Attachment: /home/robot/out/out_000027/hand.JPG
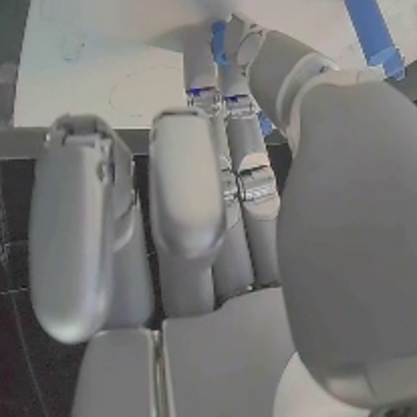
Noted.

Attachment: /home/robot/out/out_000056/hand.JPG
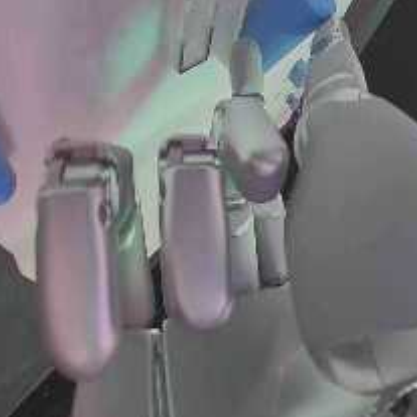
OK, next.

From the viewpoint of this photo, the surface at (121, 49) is eleven centimetres away.
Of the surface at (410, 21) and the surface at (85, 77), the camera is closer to the surface at (85, 77).
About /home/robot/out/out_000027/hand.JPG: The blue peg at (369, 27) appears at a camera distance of ten centimetres.
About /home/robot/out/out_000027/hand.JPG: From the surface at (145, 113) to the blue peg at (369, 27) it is eighteen centimetres.
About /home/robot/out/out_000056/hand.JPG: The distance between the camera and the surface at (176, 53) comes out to twelve centimetres.
